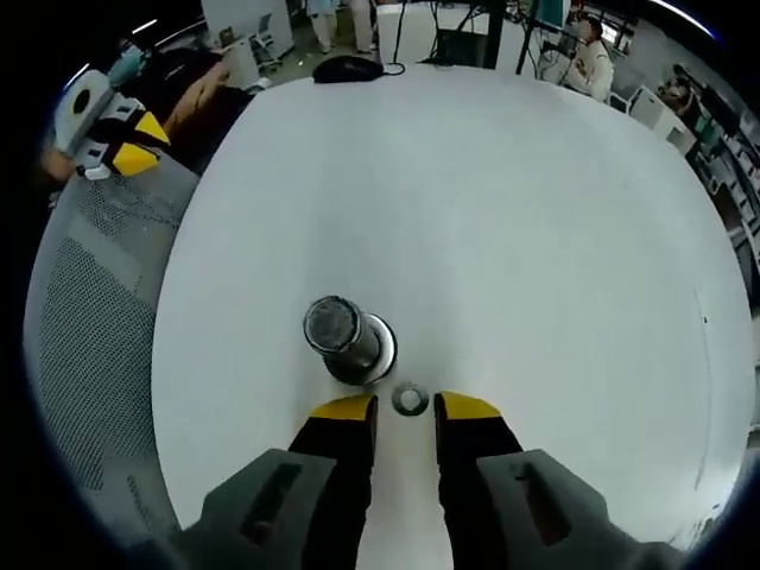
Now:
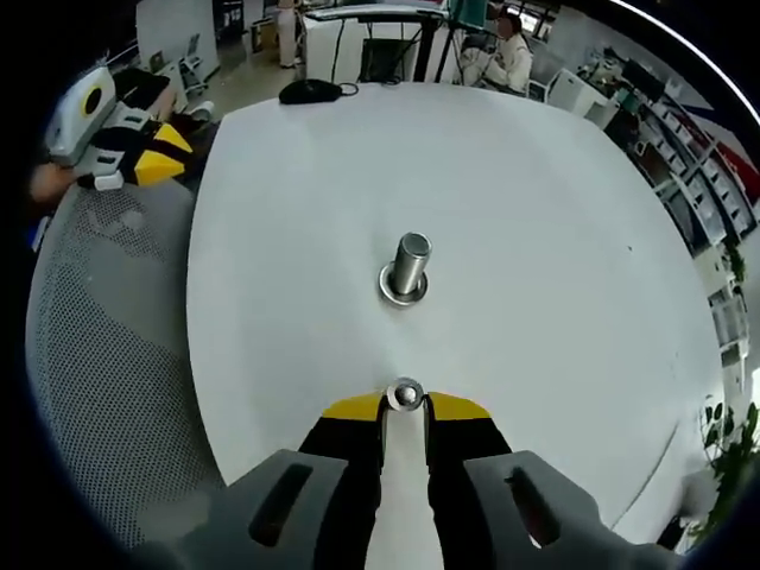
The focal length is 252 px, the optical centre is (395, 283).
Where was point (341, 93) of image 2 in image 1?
[382, 72]
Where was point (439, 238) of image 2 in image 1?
[451, 273]
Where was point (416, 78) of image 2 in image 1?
[485, 69]
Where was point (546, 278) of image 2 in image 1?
[596, 358]
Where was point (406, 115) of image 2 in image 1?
[455, 100]
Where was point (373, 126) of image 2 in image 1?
[408, 109]
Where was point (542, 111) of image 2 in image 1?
[622, 121]
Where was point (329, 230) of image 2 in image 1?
[304, 241]
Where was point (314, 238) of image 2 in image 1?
[284, 247]
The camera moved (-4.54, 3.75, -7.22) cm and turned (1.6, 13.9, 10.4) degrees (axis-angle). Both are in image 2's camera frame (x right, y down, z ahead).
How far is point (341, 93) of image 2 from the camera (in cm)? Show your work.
Same point in image 1: (382, 72)
Lens distortion: too large to triangulate
Estimated depth ≈ 33.3 cm
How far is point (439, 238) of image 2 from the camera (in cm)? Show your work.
Same point in image 1: (451, 273)
Lens distortion: small
Without the rotation = (451, 273) rotated by (-1.6, -13.9, -10.4) degrees = (387, 276)
Shift in x = 387 - 439 = -52 px
Pixels from centre = 387 - 395 = -8 px
Depth = (focal length · move right - pixels from centre · move ahead) / shift = (252 · (-4.54) - (-8) · (-7.22)) / (-52) = (-1144.08 - 57.76) / (-52) = -1201.84 / (-52) = 23.1 cm
